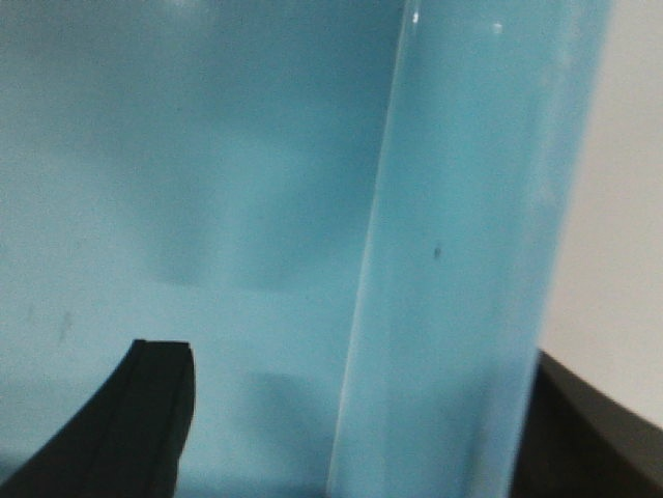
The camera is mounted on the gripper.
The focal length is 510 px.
The z-distance from the camera to the point at (259, 446) is 170 mm.
The z-distance from the camera to the point at (16, 283) is 162 mm.
The depth of the point at (362, 410) exceeds that of the point at (436, 50) by 21 mm.
From the lens, the point at (519, 435) is about 84 mm away.
Measured point to point, the point at (651, 223) and the point at (16, 283) are 198 mm apart.
The point at (362, 410) and the point at (519, 435) sit about 70 mm from each other.
The point at (356, 253) sits 162 mm from the camera.
Along the camera's viewing axis, the point at (651, 223) is 159 mm out.
